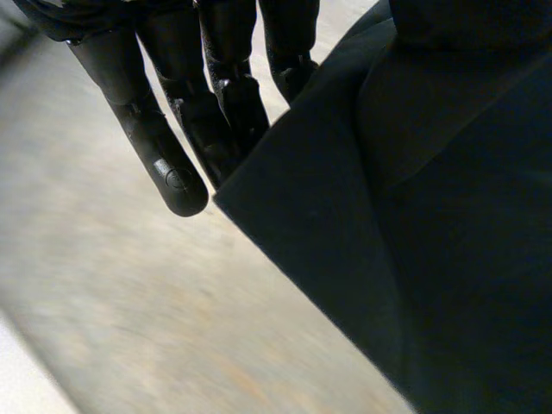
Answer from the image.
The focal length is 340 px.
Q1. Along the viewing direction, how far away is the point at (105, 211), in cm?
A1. 70.0

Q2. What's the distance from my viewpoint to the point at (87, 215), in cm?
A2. 70.3

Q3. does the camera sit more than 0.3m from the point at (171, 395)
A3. Yes

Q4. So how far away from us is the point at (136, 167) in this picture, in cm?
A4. 72.9

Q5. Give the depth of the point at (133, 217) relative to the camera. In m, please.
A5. 0.687

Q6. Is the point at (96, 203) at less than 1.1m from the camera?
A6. Yes

